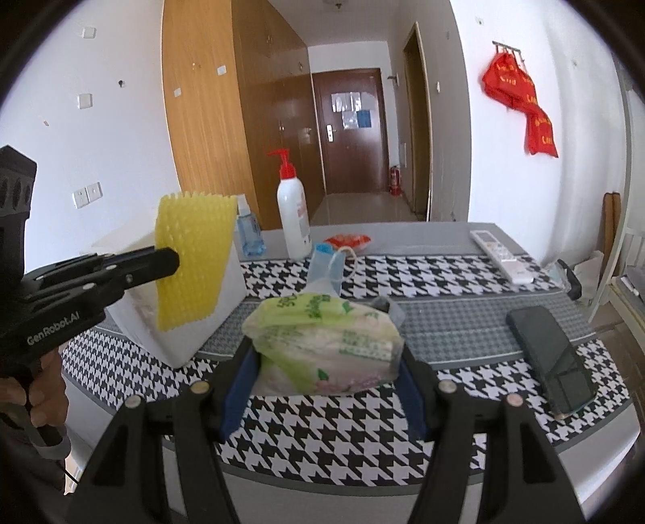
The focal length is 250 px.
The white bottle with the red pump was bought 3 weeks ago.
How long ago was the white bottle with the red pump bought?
3 weeks ago.

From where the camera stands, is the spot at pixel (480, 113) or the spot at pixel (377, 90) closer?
The spot at pixel (480, 113)

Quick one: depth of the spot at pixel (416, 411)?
0.071 metres

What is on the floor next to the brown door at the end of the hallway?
A red fire extinguisher.

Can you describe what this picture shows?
A robotic gripper reaches toward a soft plastic package on a table with a houndstooth-patterned cover, with bottles, a phone and other items around it and a hallway leading to a brown door behind.

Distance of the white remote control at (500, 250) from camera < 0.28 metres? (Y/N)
N

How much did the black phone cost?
The photo can't tell me that.

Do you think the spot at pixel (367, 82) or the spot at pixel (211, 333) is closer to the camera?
The spot at pixel (211, 333)

